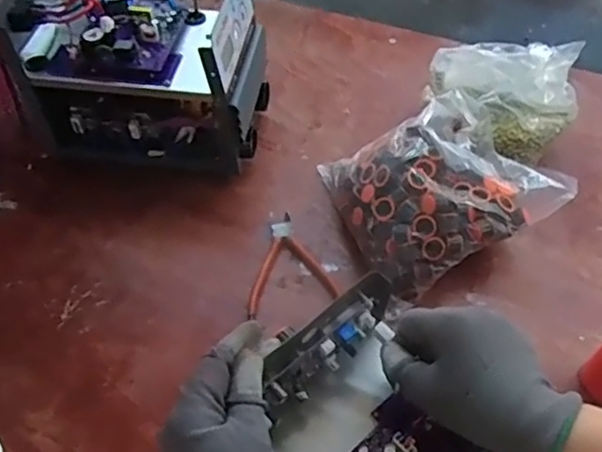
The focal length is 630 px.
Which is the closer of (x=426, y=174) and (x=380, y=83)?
(x=426, y=174)

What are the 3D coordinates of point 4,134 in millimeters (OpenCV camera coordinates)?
(-393, -122, 853)

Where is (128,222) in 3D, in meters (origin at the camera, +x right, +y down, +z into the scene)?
(-0.190, -0.003, 0.703)

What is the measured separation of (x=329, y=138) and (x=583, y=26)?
52.7cm

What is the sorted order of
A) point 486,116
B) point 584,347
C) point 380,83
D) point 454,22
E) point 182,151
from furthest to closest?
point 454,22, point 380,83, point 182,151, point 486,116, point 584,347

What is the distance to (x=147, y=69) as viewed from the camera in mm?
669

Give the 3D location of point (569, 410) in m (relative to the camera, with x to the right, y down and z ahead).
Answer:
(0.157, 0.108, 0.360)

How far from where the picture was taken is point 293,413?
0.457 meters

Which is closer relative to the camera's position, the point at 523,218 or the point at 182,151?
the point at 523,218

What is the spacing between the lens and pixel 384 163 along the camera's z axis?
640 mm

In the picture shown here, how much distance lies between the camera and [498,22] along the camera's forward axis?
109.2cm

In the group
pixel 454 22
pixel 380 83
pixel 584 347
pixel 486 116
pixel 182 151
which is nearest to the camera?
pixel 584 347

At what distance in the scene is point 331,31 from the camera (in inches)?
36.78

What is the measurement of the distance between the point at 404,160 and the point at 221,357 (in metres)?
0.336

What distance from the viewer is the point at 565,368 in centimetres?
60.0

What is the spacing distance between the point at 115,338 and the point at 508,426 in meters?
0.405

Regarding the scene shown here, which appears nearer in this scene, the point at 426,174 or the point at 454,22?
the point at 426,174

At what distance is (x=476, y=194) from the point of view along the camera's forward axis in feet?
2.090

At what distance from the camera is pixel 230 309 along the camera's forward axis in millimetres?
635

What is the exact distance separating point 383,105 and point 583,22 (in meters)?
0.445

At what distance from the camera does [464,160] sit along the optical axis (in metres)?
0.620

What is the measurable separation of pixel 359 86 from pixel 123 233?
0.377 m

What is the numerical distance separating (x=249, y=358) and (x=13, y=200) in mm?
469
